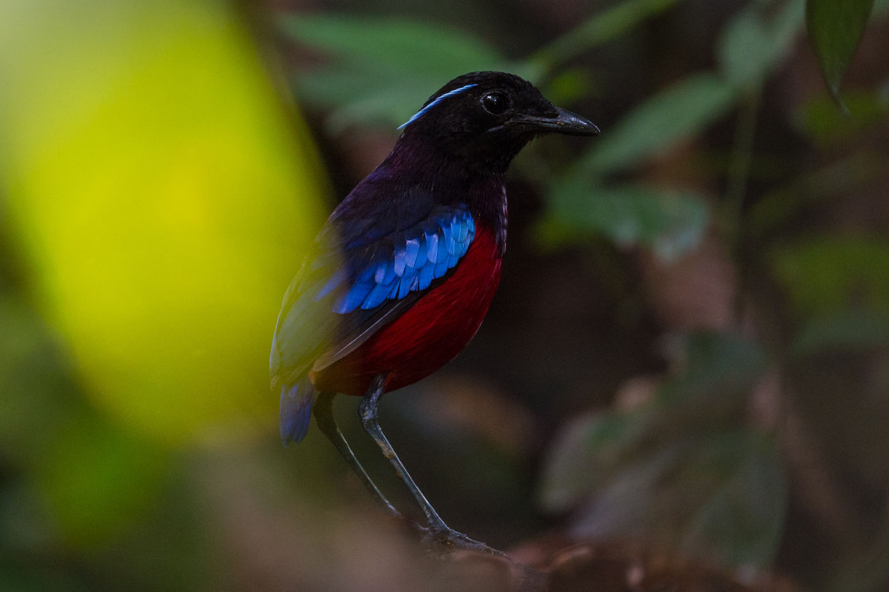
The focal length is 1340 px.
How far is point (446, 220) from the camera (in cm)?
39.4
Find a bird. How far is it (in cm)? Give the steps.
Location: (408, 267)
Edges: (330, 437), (500, 75)
Apparent span = sqrt((500 - 330)**2 + (437 - 75)**2) = 400 px
True span ~ 11.7 cm
Depth = focal length * true span / apparent span = 1340 * 11.7 / 400 = 39.2 cm
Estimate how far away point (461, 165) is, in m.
0.402
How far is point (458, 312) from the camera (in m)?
0.393
